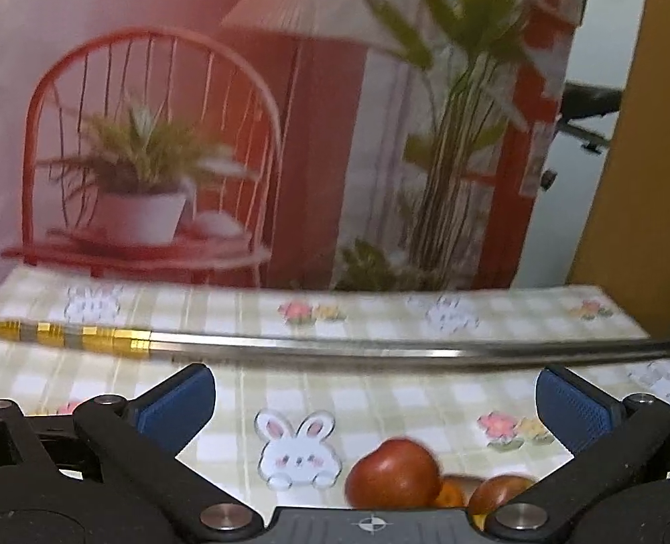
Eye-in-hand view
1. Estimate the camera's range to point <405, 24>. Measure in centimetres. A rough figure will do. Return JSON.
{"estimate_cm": 71}
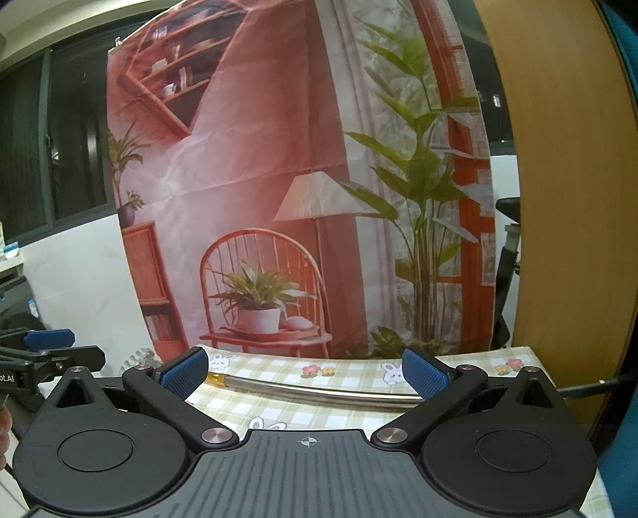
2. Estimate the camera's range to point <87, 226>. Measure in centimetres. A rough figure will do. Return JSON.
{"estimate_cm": 122}
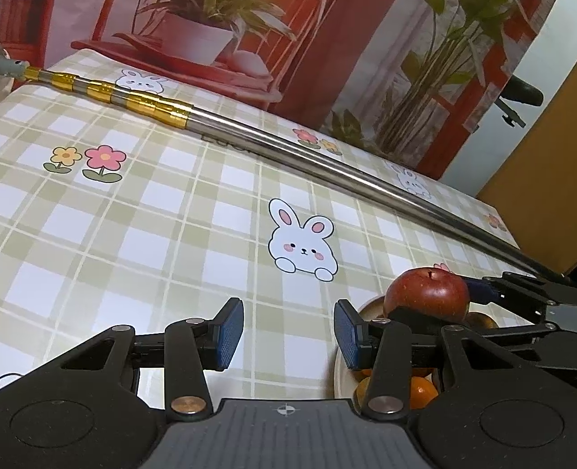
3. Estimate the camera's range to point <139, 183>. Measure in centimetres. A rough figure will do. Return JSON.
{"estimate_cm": 28}
